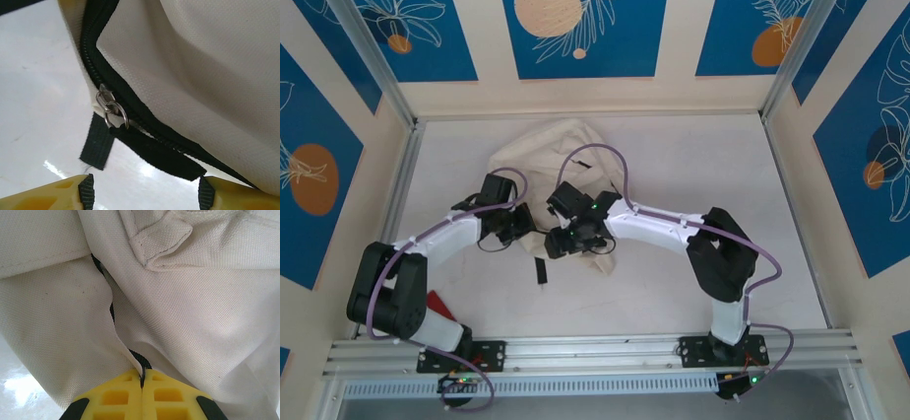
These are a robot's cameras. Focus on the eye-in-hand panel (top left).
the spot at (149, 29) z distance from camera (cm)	12
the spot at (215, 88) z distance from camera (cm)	12
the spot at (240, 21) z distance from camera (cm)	11
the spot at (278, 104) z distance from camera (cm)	11
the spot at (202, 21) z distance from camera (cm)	12
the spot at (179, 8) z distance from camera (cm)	12
